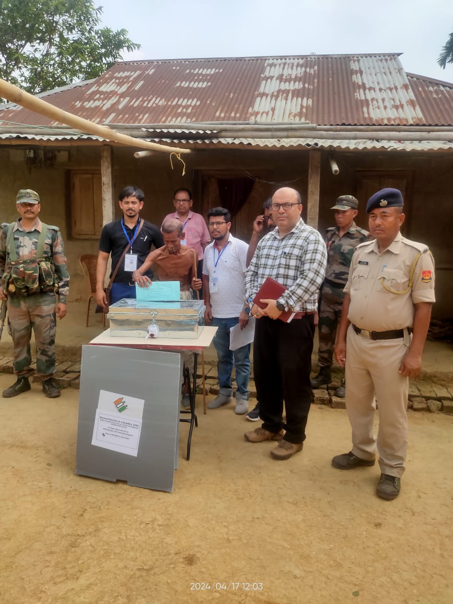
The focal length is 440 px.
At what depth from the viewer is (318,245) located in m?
3.16

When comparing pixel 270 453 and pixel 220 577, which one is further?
pixel 270 453

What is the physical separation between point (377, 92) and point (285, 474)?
7002 mm

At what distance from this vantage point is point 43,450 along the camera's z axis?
356 cm

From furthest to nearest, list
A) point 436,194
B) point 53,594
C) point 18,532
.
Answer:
1. point 436,194
2. point 18,532
3. point 53,594

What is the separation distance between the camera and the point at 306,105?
7.44m

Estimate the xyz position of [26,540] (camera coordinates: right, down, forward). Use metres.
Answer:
(-1.13, 1.35, 2.52)

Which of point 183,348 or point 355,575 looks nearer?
point 355,575

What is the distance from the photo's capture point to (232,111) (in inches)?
293

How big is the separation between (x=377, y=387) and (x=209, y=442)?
58.7 inches

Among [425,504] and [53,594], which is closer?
[53,594]

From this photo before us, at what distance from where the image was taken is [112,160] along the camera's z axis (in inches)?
230

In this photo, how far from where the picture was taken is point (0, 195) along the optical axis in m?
7.98

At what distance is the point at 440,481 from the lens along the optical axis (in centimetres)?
322

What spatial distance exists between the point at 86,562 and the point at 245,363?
2220mm

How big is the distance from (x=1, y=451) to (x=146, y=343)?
1.62 m

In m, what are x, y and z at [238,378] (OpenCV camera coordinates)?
(0.12, 0.74, 4.29)

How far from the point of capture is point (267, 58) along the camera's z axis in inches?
374

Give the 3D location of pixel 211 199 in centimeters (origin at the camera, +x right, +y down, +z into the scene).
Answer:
(-27, -180, 778)

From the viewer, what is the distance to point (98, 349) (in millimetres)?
3076

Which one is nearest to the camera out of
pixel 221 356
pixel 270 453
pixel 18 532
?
pixel 18 532

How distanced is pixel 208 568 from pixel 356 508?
1.10m

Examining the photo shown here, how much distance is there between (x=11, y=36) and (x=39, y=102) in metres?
15.7
